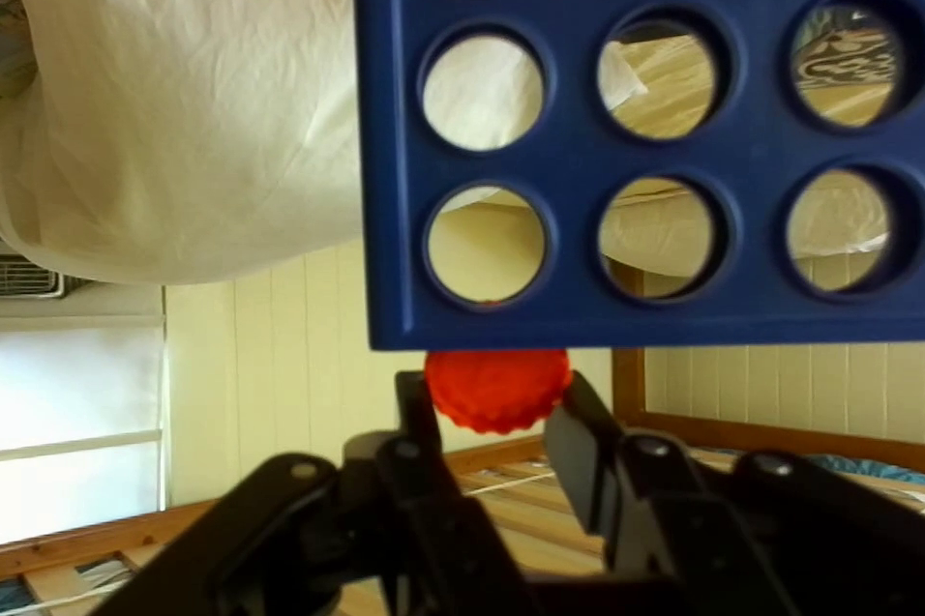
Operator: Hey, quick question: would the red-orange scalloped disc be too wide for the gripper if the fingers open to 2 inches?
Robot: No.
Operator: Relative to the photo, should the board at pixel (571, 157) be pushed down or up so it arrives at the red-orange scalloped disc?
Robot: Down.
